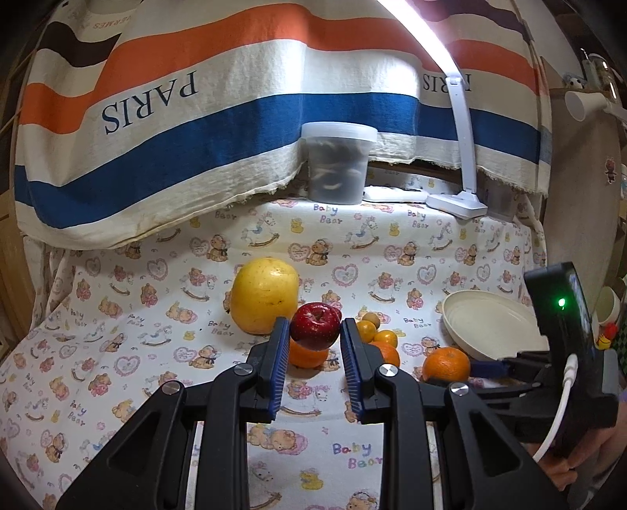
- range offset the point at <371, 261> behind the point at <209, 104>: 124 mm
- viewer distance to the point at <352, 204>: 313 mm
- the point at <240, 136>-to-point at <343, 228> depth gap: 77 mm
